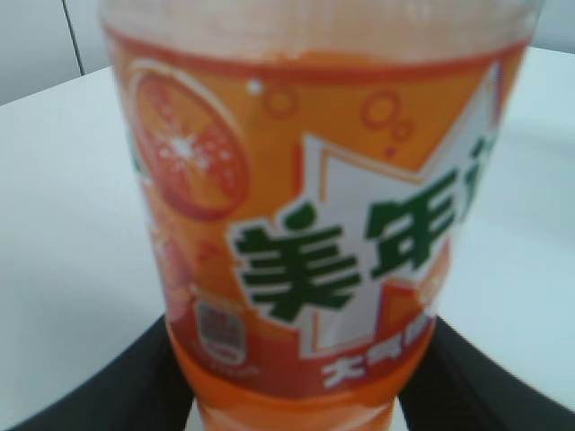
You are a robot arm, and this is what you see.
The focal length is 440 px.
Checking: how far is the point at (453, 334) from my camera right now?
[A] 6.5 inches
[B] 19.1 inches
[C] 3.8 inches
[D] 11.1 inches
C
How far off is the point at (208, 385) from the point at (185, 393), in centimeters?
2.6 centimeters
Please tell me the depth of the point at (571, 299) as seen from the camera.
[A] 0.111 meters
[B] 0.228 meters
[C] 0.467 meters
B
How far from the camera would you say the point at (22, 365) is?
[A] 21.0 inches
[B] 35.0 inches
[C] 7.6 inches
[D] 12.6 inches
C
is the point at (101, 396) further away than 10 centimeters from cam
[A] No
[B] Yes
A
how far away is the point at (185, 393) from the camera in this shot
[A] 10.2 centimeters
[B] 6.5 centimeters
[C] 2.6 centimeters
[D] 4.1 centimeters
A
